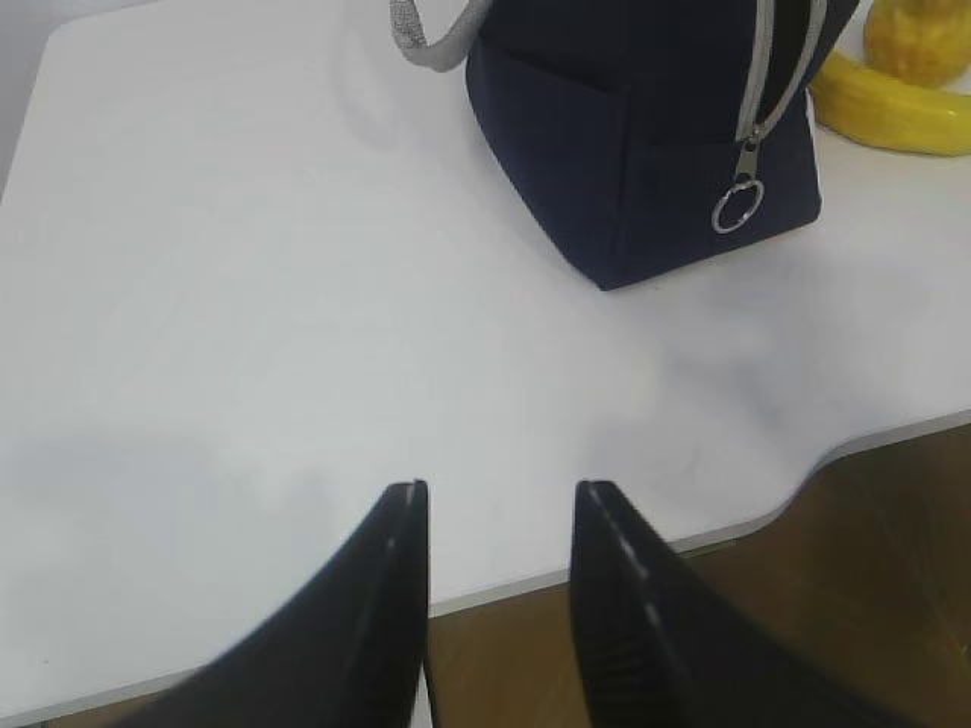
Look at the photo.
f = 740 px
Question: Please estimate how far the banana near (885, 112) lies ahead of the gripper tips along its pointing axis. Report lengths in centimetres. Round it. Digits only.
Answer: 37

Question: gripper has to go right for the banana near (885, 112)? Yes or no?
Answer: Yes.

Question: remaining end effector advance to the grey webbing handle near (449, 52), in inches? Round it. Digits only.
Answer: 12

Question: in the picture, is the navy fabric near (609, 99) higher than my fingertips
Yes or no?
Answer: Yes.

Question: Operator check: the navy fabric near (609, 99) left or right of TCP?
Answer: right

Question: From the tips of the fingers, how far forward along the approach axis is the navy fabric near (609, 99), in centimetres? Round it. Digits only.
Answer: 26

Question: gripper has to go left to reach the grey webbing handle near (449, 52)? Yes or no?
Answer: Yes.

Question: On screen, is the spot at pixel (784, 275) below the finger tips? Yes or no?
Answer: No.

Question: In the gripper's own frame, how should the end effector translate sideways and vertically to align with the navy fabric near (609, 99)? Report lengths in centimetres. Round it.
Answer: right 5, up 5

